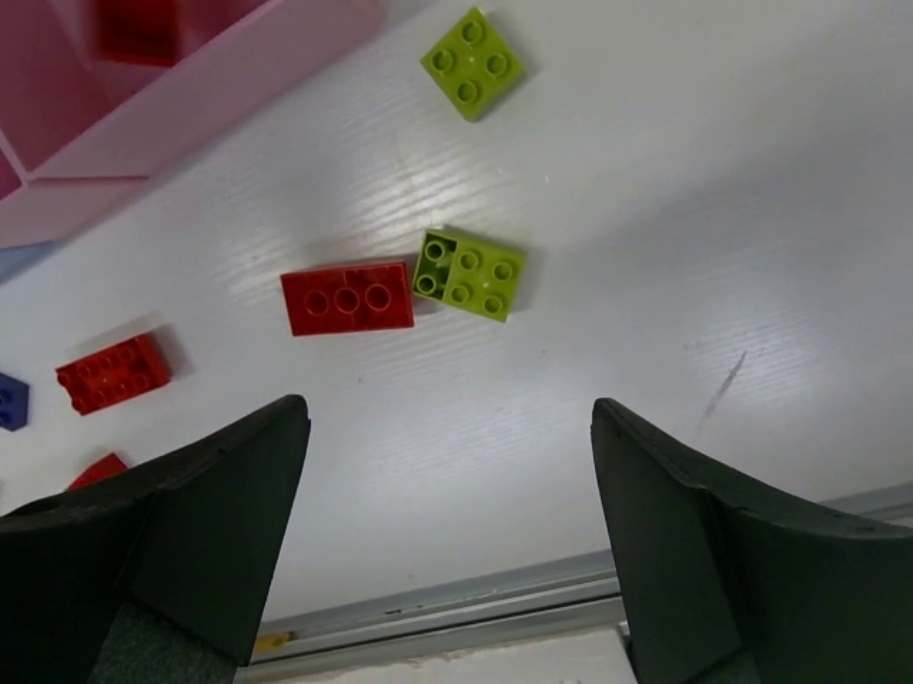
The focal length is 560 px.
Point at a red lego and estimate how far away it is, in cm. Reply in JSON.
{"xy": [340, 298], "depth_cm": 27.2}
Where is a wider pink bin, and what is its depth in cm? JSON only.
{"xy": [160, 117], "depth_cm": 22.8}
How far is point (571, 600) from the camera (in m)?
0.323
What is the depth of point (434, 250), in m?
0.262
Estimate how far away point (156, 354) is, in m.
0.312
